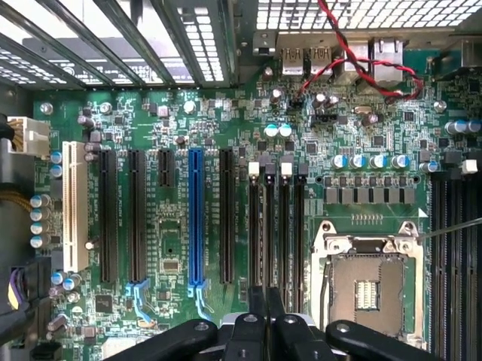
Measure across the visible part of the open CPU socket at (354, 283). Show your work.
Physical span: about 7.8 cm
Edge pixels: (310, 283), (422, 284)
Apparent span = sqrt((422 - 310)^2 + (284 - 283)^2) = 112 px
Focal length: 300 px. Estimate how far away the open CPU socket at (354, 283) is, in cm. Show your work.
Distance from the camera = focal length * physical span / apparent span = 300 * 7.8 / 112 = 20.9 cm
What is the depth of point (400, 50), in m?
0.172
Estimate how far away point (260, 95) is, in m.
0.204
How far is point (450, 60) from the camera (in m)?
0.185
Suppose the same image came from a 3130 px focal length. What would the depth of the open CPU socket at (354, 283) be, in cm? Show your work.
Distance from the camera = focal length * physical span / apparent span = 3130 * 7.8 / 112 = 218.0 cm
